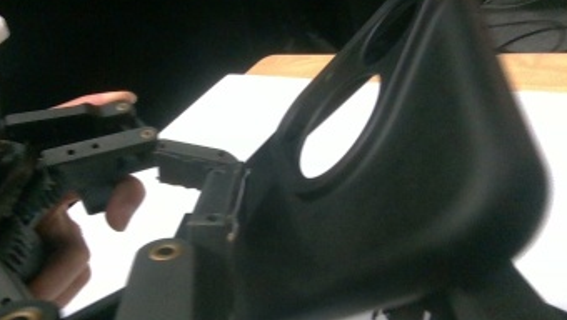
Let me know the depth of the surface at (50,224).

166 mm.

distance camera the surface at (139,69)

1144 mm.

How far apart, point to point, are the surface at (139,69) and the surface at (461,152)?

1220 mm.

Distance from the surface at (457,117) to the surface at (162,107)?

1256 mm.

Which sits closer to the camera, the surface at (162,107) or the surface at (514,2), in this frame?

The surface at (162,107).

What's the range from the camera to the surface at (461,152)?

66 mm.

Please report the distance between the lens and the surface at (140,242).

390 mm.

